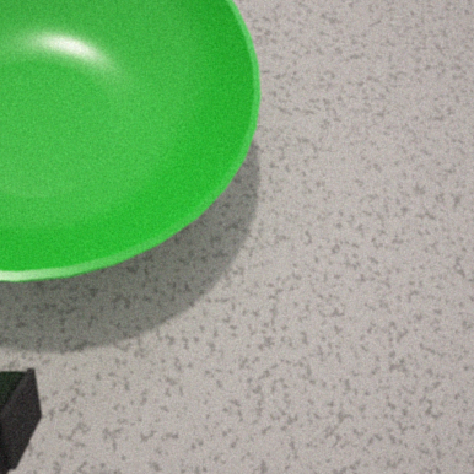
Please check if the fingers are aligned to point [129, 280] within 2.5 cm.
Nope.
Give the along-axis distance from the fingertip plane to the bowl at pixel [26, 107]. Measure in centimeters. Just the number.
15.5
how far sideways is the bowl from the tool tip
Measure in centimeters. Just the number. Positive means right.
-10.6
Should the gripper go up or down in the onboard camera view so it's aimed squarely at the bowl?
up
Along the gripper's pointing direction, how far is the fingertip plane from point [129, 280] in centimeters? Just the number.
11.0
